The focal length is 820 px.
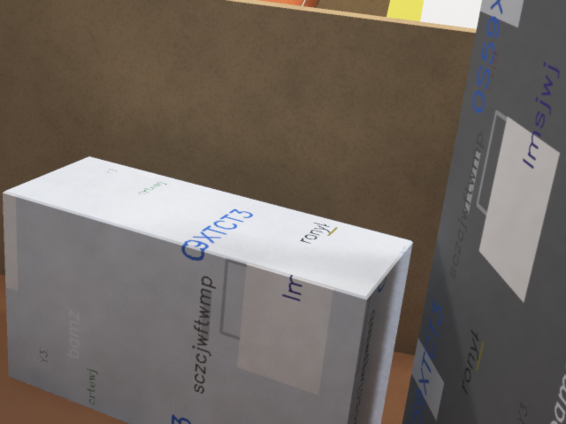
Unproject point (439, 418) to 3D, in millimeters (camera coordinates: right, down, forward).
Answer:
(57, 76, 299)

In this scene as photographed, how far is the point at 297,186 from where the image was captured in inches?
16.18

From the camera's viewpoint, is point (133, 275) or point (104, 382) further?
point (104, 382)

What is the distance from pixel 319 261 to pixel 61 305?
0.12 meters

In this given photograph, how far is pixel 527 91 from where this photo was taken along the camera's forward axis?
0.786 feet

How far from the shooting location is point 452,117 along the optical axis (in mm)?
383

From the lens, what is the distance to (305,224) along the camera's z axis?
0.34m

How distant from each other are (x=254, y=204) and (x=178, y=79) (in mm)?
88

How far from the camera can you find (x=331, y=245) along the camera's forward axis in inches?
12.77

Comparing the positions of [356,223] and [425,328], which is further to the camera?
[356,223]

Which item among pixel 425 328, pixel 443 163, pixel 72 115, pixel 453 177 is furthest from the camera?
pixel 72 115

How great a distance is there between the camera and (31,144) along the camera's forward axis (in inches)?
17.06

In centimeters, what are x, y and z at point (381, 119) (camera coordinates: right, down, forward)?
(4.7, -4.4, 39.0)

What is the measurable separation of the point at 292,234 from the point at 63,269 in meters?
0.10

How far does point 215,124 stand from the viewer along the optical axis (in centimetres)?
40.8

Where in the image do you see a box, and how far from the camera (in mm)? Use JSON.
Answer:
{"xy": [195, 301], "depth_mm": 318}

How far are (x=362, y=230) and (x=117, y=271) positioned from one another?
0.10 metres

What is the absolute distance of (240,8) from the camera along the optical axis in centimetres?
38.5
